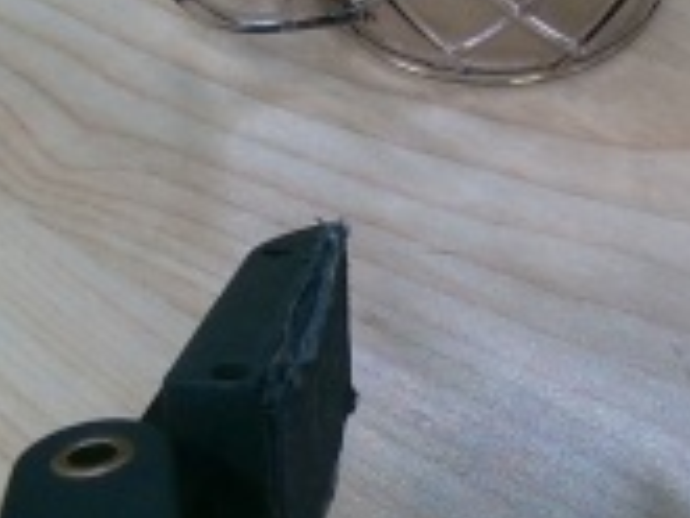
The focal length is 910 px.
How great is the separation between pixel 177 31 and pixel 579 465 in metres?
0.109

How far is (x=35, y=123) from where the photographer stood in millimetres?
165

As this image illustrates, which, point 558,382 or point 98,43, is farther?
point 98,43

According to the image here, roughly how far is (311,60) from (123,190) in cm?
4.1

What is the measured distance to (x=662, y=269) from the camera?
0.135m

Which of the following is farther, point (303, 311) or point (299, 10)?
point (299, 10)

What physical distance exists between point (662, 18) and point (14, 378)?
127 millimetres

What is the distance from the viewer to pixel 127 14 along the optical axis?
0.587ft

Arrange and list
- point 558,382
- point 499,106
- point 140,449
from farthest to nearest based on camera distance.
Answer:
1. point 499,106
2. point 558,382
3. point 140,449

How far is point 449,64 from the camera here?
0.157 m

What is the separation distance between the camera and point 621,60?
160 mm

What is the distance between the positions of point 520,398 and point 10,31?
11.9 cm

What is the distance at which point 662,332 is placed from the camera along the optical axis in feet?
0.425

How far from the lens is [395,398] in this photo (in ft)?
0.422

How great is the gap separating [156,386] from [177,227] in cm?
2.8

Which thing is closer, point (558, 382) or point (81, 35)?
point (558, 382)

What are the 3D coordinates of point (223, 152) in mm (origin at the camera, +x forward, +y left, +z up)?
(157, 20, 18)

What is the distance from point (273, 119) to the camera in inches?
6.32

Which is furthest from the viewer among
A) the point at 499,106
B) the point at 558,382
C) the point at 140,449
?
the point at 499,106

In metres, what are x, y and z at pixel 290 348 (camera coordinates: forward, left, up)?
(0.080, 0.004, -0.008)

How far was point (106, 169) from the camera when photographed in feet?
0.518

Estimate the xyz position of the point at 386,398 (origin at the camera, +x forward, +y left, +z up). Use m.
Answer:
(0.129, -0.006, -0.020)
